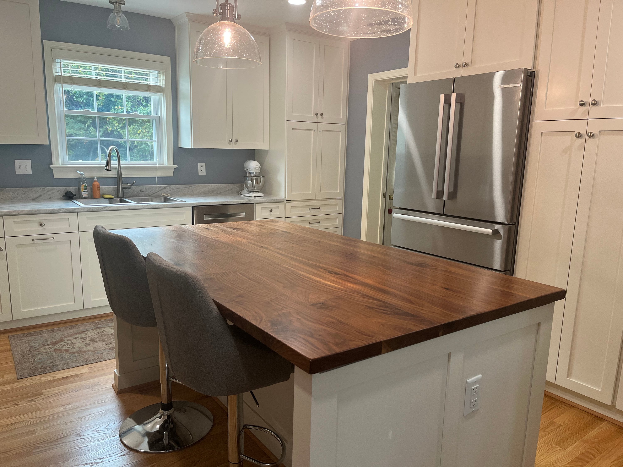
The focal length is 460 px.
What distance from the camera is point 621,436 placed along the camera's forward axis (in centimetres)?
224

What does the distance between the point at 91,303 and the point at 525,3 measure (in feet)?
11.7

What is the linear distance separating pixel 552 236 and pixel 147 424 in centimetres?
230

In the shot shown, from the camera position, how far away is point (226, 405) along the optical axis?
2.34m

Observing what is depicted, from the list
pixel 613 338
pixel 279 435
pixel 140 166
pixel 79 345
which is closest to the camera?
pixel 279 435

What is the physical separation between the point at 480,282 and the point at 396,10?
0.96m

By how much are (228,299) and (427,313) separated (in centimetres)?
56

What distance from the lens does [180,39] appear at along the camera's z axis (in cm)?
410

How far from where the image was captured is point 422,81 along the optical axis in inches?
115

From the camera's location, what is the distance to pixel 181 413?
2.30m

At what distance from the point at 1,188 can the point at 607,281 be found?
13.7 ft

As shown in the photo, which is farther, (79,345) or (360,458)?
(79,345)

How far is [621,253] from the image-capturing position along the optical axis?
2.22 m

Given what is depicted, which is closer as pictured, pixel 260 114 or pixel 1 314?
pixel 1 314

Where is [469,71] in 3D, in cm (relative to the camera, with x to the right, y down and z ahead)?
(93, -95, 270)

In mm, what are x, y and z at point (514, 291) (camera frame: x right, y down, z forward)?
(659, 189, 1488)

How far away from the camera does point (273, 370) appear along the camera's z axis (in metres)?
1.36

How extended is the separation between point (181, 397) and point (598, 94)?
2.63 meters

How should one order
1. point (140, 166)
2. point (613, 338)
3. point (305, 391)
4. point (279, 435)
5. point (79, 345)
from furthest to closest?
point (140, 166) > point (79, 345) > point (613, 338) > point (279, 435) > point (305, 391)

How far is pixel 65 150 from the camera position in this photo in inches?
152

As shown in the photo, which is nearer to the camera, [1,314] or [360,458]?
[360,458]

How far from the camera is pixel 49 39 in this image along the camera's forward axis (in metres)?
3.67

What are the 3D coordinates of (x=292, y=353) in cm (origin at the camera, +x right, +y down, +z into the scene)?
(-4, 26, 100)
